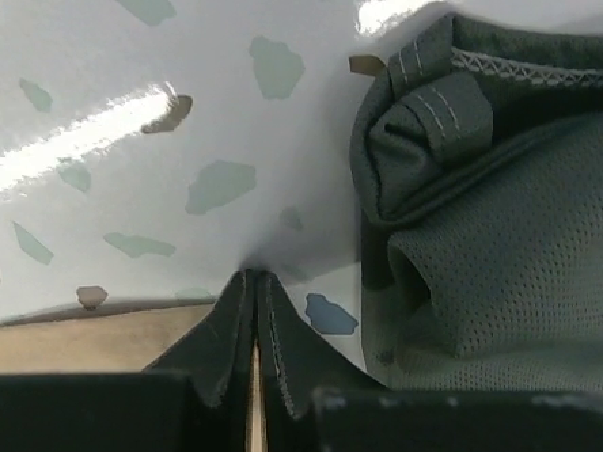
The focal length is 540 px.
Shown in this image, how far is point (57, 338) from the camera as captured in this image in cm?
16.0

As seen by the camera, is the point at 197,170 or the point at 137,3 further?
the point at 197,170

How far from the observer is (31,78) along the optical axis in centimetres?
10.9

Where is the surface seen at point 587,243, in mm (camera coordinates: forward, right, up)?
(98, 50, -3)

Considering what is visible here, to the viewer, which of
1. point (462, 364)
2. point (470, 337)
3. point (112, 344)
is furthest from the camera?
point (112, 344)

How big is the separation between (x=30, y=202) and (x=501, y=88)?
0.371 ft

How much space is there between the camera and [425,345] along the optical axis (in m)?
0.114

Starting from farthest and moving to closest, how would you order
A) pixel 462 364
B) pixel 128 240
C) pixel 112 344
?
pixel 112 344, pixel 128 240, pixel 462 364

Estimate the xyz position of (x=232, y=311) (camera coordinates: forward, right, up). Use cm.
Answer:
(11.0, -1.4, -1.8)

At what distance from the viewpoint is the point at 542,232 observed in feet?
0.313

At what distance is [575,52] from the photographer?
111mm

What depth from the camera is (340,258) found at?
0.146 metres

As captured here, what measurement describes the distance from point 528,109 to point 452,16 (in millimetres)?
27

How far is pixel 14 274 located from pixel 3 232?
0.016 metres

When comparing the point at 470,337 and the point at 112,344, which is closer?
the point at 470,337

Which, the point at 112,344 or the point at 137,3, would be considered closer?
the point at 137,3

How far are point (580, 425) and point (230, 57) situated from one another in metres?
0.094

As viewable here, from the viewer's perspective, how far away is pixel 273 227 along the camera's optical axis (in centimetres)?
13.8

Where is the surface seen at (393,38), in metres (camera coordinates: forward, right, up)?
(0.109, 0.018, 0.038)

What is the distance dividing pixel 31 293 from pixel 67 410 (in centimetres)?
13.4

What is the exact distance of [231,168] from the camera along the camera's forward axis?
0.126m

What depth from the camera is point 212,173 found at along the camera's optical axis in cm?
12.7
